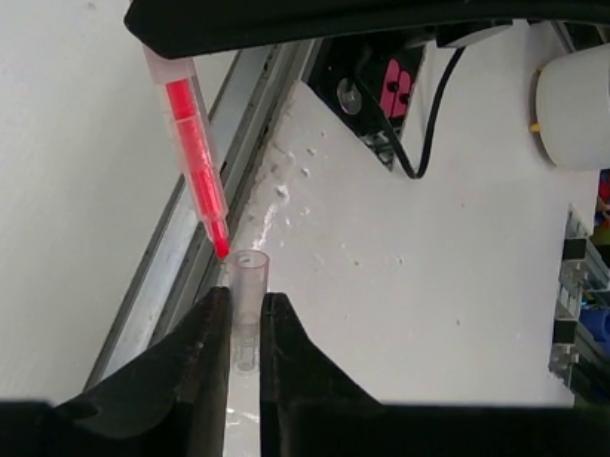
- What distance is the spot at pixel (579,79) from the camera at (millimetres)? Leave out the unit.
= 688
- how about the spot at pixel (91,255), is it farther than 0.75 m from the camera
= no
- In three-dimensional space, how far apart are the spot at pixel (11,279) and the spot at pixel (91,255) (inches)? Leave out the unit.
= 1.7
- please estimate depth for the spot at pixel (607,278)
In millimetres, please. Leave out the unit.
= 839
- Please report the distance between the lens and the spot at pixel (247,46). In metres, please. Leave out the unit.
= 0.110
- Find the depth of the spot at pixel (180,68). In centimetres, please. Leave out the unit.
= 12.3
